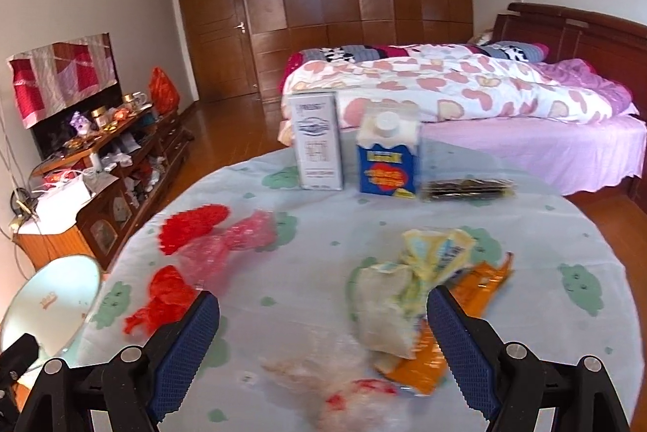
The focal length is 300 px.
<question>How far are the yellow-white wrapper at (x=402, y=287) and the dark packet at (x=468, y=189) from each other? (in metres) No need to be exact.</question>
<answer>0.19 metres</answer>
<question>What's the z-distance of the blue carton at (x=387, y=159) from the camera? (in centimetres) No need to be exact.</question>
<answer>35 centimetres</answer>
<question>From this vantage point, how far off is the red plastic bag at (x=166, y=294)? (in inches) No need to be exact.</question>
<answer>8 inches</answer>
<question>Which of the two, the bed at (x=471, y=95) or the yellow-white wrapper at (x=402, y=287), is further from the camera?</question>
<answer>The bed</answer>
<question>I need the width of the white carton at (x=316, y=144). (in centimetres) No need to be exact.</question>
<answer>6 centimetres</answer>
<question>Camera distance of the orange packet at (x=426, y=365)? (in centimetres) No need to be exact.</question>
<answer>17 centimetres</answer>
